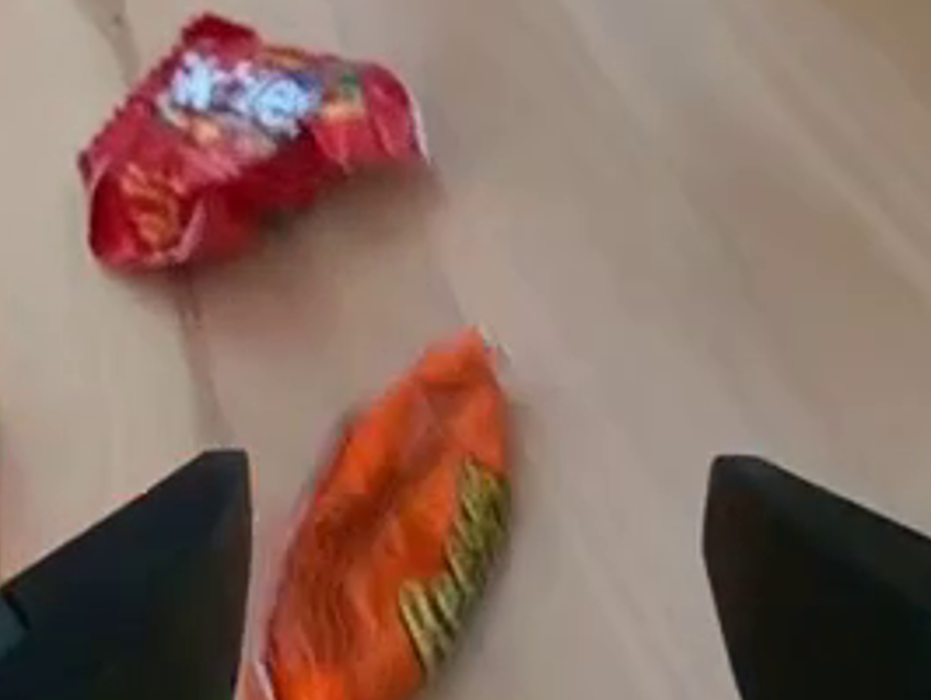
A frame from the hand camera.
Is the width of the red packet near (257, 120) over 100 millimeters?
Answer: no
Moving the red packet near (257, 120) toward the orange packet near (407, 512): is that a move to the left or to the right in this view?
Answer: right
